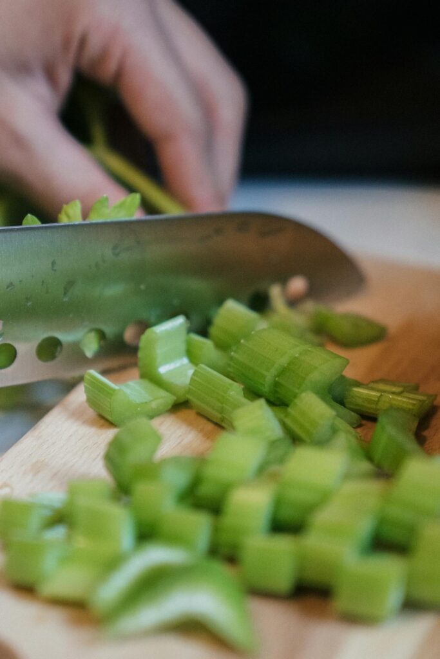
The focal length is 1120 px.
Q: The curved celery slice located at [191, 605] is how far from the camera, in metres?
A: 0.269 metres
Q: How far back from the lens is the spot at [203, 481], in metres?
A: 0.304 metres
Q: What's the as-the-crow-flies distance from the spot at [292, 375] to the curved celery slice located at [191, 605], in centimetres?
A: 11.1 centimetres
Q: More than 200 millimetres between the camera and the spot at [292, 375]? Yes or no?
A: yes
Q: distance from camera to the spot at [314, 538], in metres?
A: 0.282 metres
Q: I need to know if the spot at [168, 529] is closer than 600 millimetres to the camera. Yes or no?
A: yes
